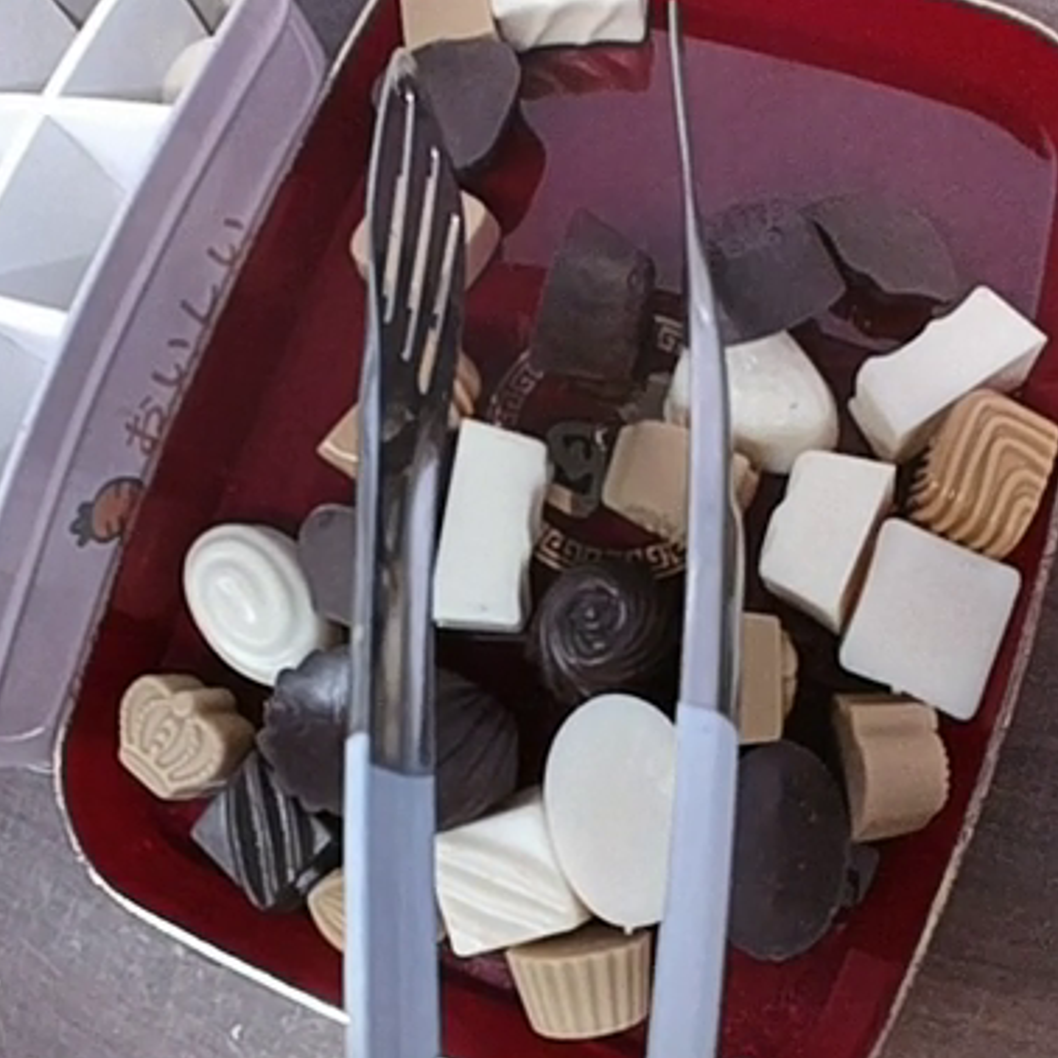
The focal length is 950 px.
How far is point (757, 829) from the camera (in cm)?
15.1
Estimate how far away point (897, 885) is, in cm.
15.4
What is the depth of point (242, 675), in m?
0.188
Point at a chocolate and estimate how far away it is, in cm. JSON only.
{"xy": [605, 622], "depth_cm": 16.0}
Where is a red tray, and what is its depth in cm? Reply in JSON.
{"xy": [843, 76], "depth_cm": 18.4}
